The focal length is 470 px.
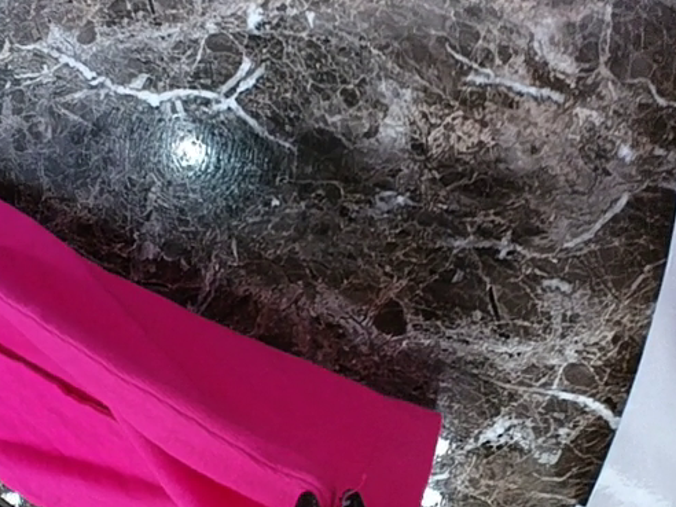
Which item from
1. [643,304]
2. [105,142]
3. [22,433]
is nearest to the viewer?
[643,304]

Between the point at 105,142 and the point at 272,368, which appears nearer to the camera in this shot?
the point at 272,368

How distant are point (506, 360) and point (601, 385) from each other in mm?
53

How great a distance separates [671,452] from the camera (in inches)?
5.03

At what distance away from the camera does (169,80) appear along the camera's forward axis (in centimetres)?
23.4

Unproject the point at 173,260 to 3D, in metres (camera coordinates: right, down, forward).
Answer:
(-0.087, 0.003, 0.240)

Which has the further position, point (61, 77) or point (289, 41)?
point (61, 77)

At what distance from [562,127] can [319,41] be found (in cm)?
12.4

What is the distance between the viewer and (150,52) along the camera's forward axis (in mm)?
236

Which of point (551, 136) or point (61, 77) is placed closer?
point (551, 136)

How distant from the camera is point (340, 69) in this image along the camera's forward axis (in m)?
0.217

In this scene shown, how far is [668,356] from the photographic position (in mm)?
153

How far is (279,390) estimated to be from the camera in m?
0.188

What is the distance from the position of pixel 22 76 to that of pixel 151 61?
0.370ft

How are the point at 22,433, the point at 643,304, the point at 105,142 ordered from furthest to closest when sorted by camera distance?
1. the point at 22,433
2. the point at 105,142
3. the point at 643,304

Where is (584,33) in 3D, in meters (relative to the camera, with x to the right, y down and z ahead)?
(0.121, -0.108, 0.193)

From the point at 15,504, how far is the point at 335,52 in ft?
1.347

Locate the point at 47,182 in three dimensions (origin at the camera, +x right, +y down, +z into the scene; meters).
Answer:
(-0.182, -0.046, 0.255)

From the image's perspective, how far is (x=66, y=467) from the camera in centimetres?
25.6

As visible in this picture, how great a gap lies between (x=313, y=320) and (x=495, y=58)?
15.4 cm

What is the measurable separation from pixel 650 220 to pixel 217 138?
0.719 ft

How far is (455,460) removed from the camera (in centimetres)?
21.8

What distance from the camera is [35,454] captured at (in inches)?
10.32
